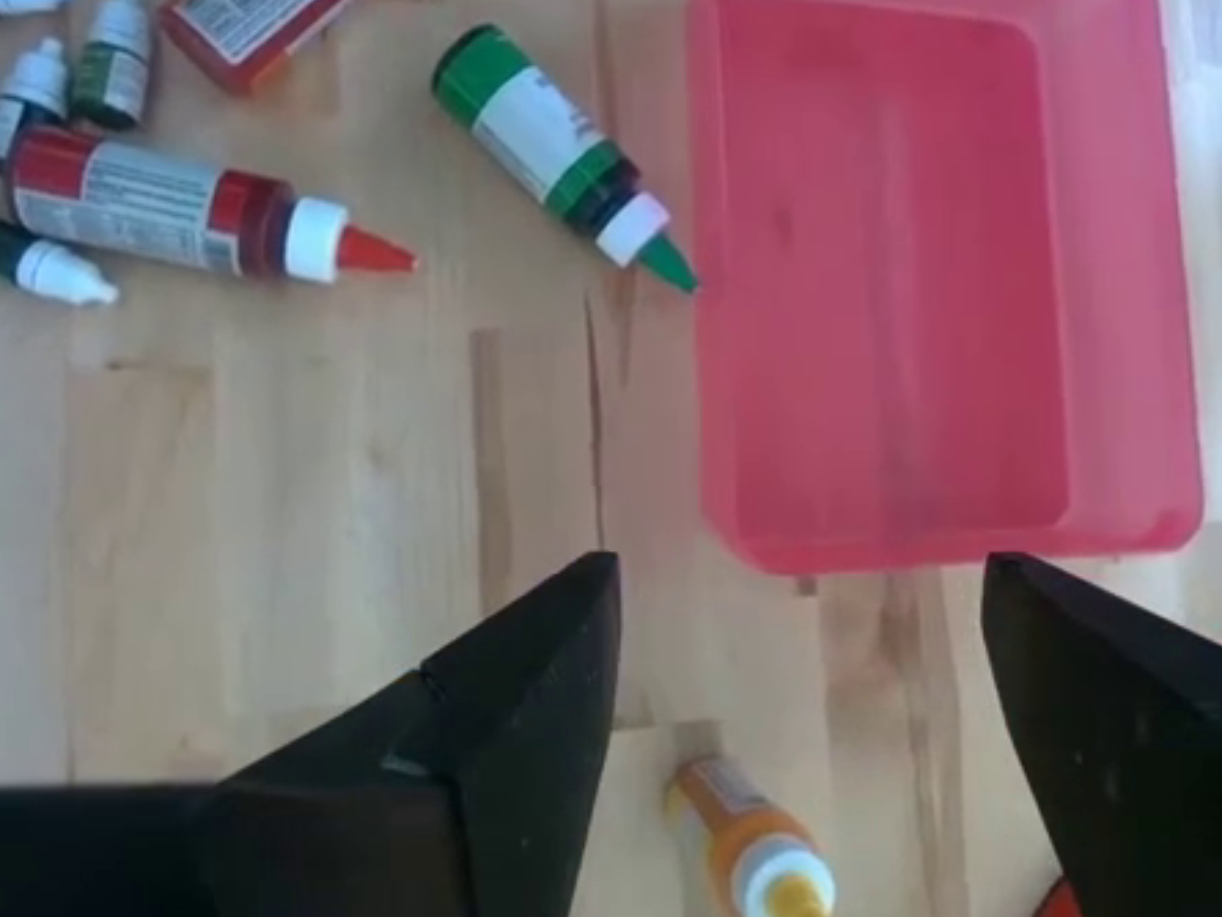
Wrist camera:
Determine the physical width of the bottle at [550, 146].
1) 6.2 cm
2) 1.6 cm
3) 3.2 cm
3)
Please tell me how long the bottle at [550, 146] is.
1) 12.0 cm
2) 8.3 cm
1)
